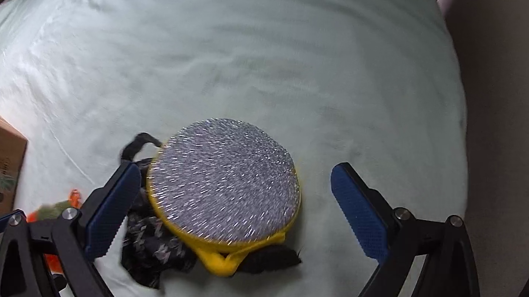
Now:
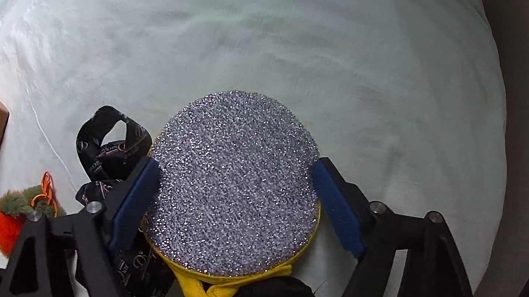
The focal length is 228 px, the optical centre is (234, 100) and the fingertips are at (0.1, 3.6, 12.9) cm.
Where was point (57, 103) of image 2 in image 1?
[80, 131]
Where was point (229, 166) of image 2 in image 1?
[232, 166]
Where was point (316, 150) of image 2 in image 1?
[289, 155]
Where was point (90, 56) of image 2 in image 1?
[107, 91]
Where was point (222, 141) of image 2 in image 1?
[223, 151]
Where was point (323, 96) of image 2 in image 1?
[294, 115]
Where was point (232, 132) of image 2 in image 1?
[230, 145]
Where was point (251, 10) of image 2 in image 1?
[239, 52]
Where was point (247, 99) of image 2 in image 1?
[236, 124]
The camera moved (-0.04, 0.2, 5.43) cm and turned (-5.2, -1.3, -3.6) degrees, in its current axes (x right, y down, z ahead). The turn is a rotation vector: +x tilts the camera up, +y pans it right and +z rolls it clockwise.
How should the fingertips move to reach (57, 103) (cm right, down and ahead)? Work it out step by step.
Same point in image 1: (80, 131)
Lens distortion: too large to triangulate
Estimated depth ≈ 18.7 cm
Right of the camera ≈ -18.7 cm
Down from the camera ≈ 0.3 cm
From the fingertips = (right, down, depth) - fingertips = (-18.7, 0.3, 18.7) - (0.1, 3.6, 12.9) = (-18.8, -3.3, 5.8) cm
If I closed now, would that point be between the fingertips? no
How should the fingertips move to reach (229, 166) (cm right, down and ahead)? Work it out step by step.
Same point in image 1: (232, 166)
Lens distortion: too large to triangulate
Estimated depth ≈ 10.3 cm
Right of the camera = (x - centre x) · depth / focal length = (229 - 234) · 10.3 / 228 = -0.2 cm
Down from the camera = (y - centre y) · depth / focal length = (166 - 100) · 10.3 / 228 = 3.0 cm
From the fingertips = (right, down, depth) - fingertips = (-0.2, 3.0, 10.3) - (0.1, 3.6, 12.9) = (-0.3, -0.6, -2.6) cm
If I closed now, would that point be between the fingertips? maybe
